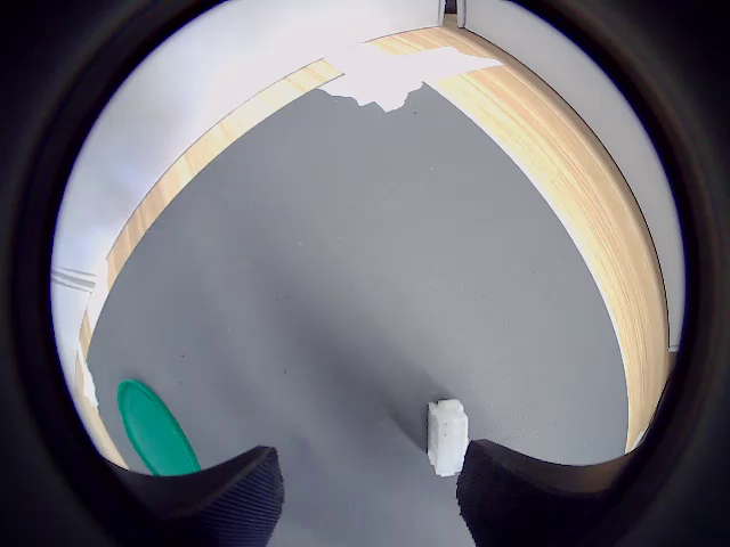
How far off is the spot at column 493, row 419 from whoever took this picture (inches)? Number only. 4.3
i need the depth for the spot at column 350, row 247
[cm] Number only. 12.4
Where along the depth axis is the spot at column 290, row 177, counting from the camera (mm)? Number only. 131
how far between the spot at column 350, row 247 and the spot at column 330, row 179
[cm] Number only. 3.2
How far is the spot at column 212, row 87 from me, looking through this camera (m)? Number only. 0.112
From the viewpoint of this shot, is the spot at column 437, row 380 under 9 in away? yes
